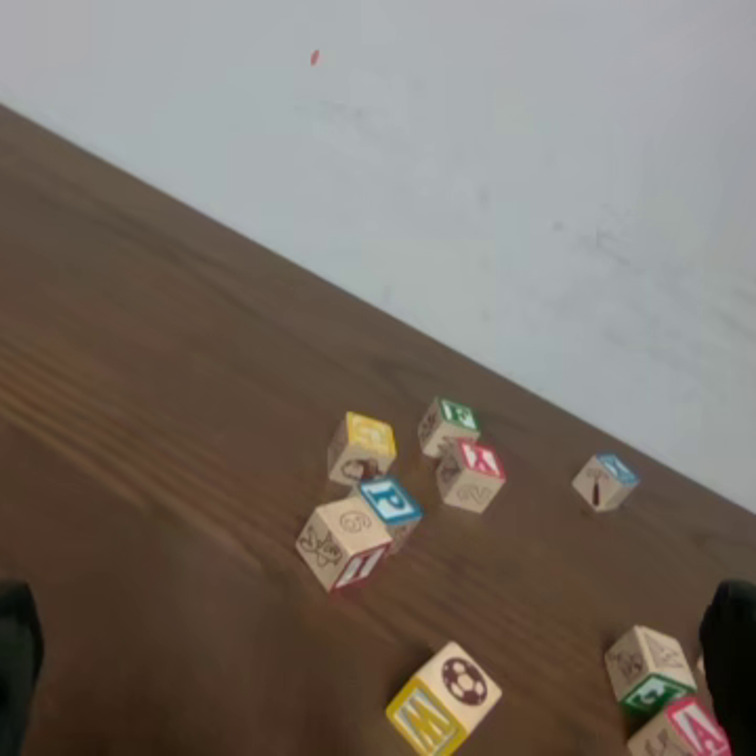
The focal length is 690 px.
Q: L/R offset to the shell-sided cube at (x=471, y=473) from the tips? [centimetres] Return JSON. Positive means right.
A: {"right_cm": 6.5}
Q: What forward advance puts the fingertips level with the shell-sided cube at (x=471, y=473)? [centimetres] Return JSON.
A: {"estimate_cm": 27.7}
